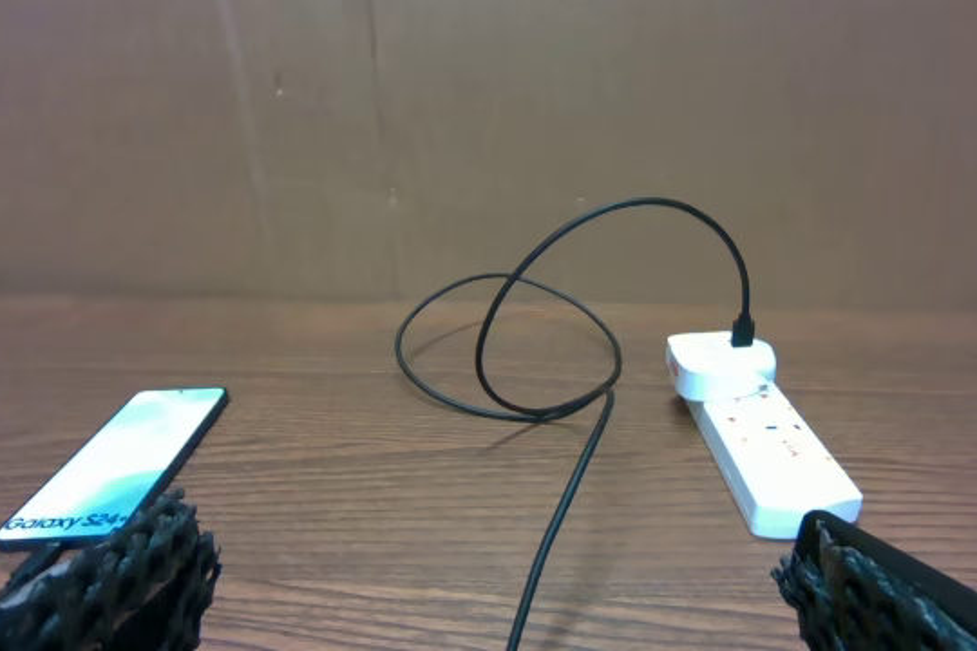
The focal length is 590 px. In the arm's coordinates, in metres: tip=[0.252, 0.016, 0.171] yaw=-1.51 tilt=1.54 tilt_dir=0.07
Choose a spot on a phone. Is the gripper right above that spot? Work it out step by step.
Phone: pixel (123, 467)
Going straight down, the gripper lands: below the image
Gap right in the image ≈ -0.260 m
Gap up in the image ≈ 0.229 m
Image right, in the arm's axes = (cos(yaw), sin(yaw)) = (cos(-1.51), sin(-1.51)) = (0.061, -0.998)
Image up, in the arm's axes = (-sin(yaw), cos(yaw)) = (0.998, 0.061)
Move = gap right × image right + gap up × image up = -0.260 × (0.061, -0.998) + 0.229 × (0.998, 0.061) = (0.213, 0.273) m
Target = tip + move = (0.252, 0.016) + (0.213, 0.273) = (0.465, 0.289) m
Distance to move = √(0.213² + 0.273²) = 0.346 m
Lined up (within 0.02 m)? 0.346 ≥ 0.02, so no
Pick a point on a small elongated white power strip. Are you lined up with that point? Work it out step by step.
Small elongated white power strip: pixel (787, 480)
Going straight down, the gripper lands: below the image
Gap right in the image ≈ 0.154 m
Gap up in the image ≈ 0.193 m
Image right, in the arm's axes = (cos(yaw), sin(yaw)) = (cos(-1.51), sin(-1.51)) = (0.061, -0.998)
Image up, in the arm's axes = (-sin(yaw), cos(yaw)) = (0.998, 0.061)
Move = gap right × image right + gap up × image up = 0.154 × (0.061, -0.998) + 0.193 × (0.998, 0.061) = (0.202, -0.142) m
Target = tip + move = (0.252, 0.016) + (0.202, -0.142) = (0.454, -0.126) m
Distance to move = √(0.202² + (-0.142)²) = 0.247 m
Lined up (within 0.02 m)? 0.247 ≥ 0.02, so no
